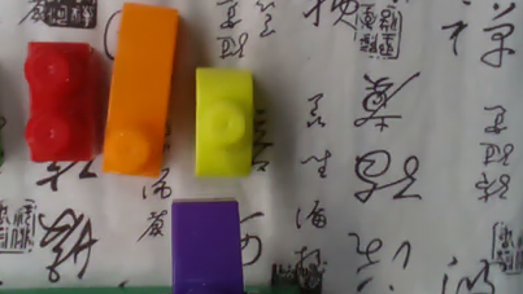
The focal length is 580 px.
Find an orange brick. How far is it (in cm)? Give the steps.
Position in the image: (143, 64)
Endpoints: (110, 86), (169, 93)
Size in the image = √((169 - 110)² + (93 - 86)²) = 59 px
Real size ≈ 3.1 cm
Distance = focal length · real size / size in the image = 580 · 3.1 / 59 = 30.5 cm
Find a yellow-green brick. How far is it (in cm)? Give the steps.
Position in the image: (223, 83)
Endpoints: (225, 69), (225, 175)
Size in the image = 175 - 69 = 106 px
Real size ≈ 5.8 cm
Distance = focal length · real size / size in the image = 580 · 5.8 / 106 = 31.7 cm
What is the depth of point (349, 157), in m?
0.353
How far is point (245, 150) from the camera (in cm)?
31.0
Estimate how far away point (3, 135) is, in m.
0.340
